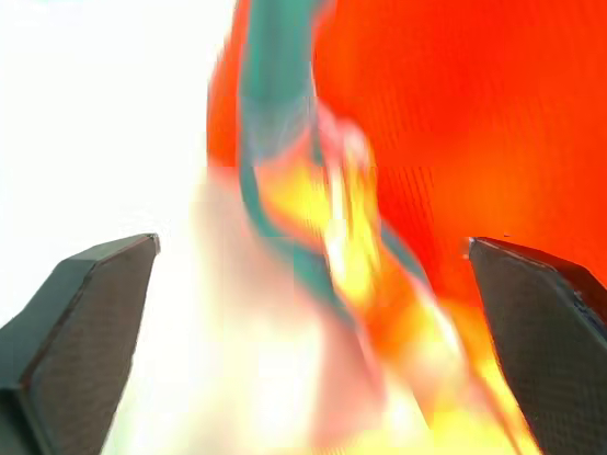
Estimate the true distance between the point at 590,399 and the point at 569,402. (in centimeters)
0.5 cm
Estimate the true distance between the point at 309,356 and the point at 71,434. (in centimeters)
14.7 cm
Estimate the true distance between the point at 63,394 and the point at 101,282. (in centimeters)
1.9 cm
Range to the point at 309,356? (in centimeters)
20.3 cm
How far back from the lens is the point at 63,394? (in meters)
0.062 m
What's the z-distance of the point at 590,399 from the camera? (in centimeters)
6.5 cm
